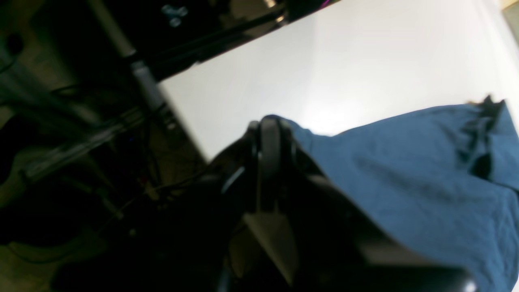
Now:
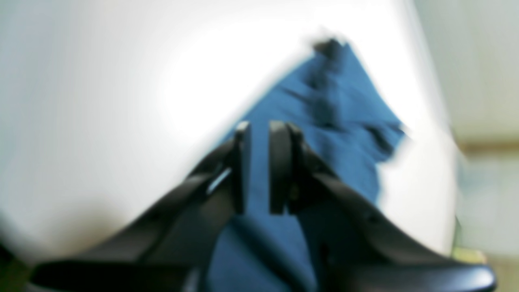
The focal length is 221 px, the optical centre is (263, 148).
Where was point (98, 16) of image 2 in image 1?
[321, 97]
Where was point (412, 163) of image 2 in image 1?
out of view
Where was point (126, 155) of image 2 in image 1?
hidden
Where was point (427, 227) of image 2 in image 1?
out of view
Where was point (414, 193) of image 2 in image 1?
out of view
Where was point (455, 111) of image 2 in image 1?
out of view
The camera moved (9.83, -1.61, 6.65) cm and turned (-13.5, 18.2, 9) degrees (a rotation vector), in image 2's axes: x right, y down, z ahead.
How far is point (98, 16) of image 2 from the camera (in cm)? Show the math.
In image 1: (321, 97)
Lens distortion: small
With the camera's turn undone = (321, 97) rotated by (13.5, -18.2, -9) degrees = (238, 36)
Parallax in x = 238 - 98 = 140 px
Pixels from centre = 238 - 263 = -25 px
Depth = (focal length * move right - pixels from centre * move ahead) / parallax = (221 * 9.83 - (-25) * 6.65) / 140 = (2172.43 - (-166.25)) / 140 = 2338.68 / 140 = 16.7 cm
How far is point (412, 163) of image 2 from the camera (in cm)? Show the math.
In image 1: out of view, so can't triangulate
Estimated depth: about 47.3 cm
